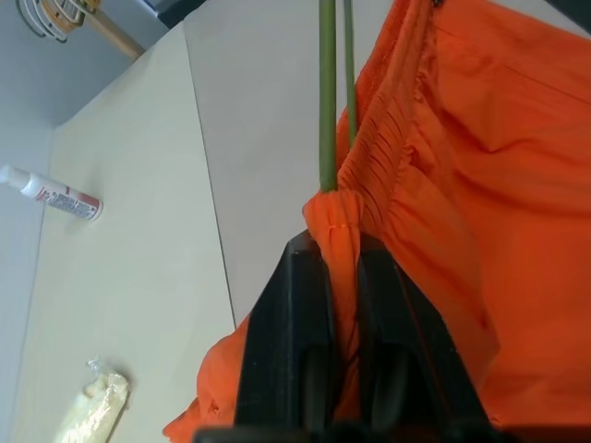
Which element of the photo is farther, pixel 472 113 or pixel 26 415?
pixel 26 415

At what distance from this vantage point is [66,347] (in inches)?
18.92

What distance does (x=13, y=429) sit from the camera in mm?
470

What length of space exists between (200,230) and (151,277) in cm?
8.8

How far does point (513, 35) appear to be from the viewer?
0.945ft

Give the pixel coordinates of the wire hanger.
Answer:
[326, 91]

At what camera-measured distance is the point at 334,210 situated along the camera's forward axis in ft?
0.256

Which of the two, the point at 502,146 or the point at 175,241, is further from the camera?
the point at 175,241

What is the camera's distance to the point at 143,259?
463 millimetres

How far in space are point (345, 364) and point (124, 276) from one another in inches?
18.33

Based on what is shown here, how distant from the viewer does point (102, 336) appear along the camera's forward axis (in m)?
0.448

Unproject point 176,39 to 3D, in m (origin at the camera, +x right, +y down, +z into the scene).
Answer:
(-0.213, -0.325, 0.645)

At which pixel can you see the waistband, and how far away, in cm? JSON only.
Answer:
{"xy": [334, 222], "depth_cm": 7.7}

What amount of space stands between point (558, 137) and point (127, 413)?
46.2 centimetres

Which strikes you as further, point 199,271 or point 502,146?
point 199,271

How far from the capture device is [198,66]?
0.572 metres

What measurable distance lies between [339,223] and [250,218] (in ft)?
1.057

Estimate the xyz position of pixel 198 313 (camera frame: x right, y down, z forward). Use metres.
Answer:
(-0.103, 0.097, 0.382)

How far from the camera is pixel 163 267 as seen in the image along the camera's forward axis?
437 millimetres
